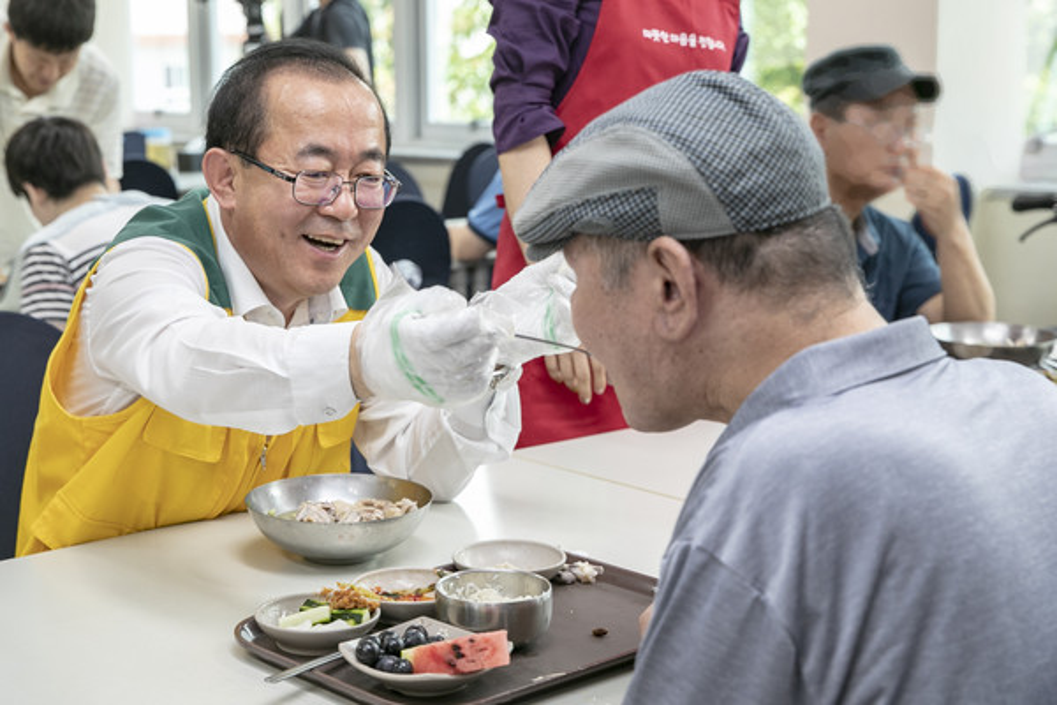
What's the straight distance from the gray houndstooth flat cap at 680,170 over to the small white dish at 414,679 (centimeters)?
~52.0 cm

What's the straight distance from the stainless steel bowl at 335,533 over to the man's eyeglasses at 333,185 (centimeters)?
~41.3 cm

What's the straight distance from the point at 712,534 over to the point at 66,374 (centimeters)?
~106.2 cm

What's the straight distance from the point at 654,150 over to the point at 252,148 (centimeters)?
~80.2 cm

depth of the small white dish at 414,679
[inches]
About 68.6 in.

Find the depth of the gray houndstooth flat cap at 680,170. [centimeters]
Close to 155.1 cm.

